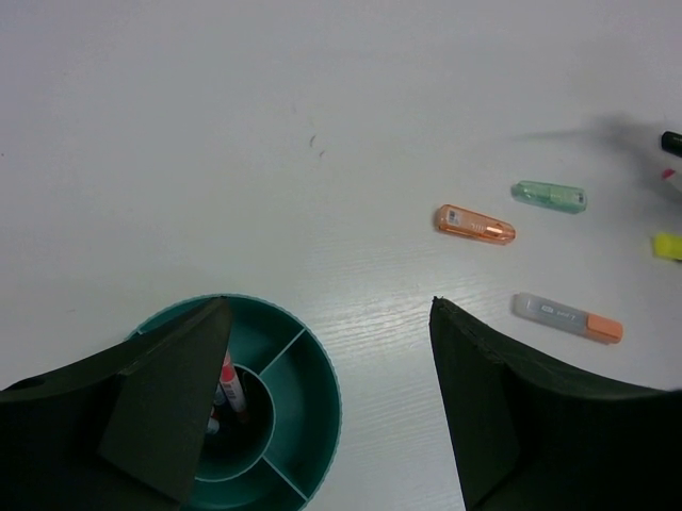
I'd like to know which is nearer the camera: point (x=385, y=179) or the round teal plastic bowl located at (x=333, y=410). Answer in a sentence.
The round teal plastic bowl located at (x=333, y=410) is closest.
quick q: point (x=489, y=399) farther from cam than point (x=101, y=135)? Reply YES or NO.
NO
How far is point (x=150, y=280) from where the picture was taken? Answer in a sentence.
I'd say 0.348 m.
